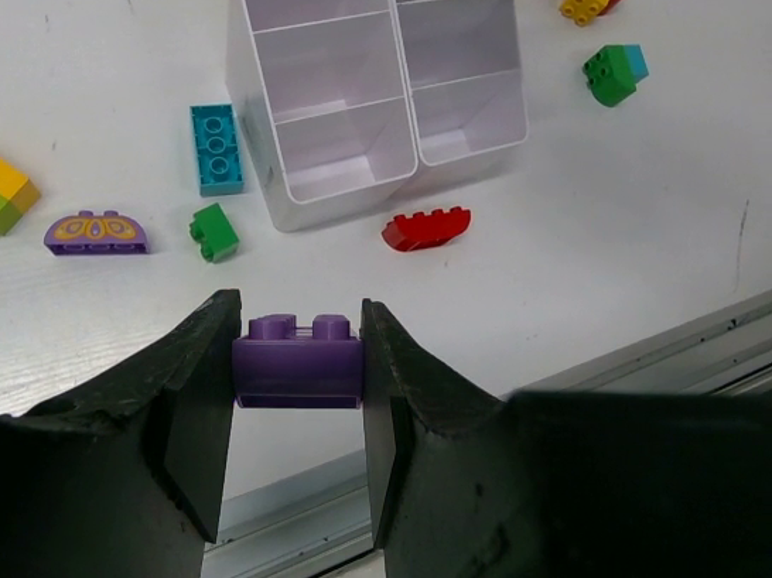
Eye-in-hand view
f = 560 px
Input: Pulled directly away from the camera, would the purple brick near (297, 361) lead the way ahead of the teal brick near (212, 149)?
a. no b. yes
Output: a. no
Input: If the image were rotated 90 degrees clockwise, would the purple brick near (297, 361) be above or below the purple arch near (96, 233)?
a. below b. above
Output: a. below
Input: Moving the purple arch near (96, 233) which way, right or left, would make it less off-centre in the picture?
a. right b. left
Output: a. right
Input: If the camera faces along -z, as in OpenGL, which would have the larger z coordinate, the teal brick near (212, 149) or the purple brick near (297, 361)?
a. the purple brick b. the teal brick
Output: a. the purple brick
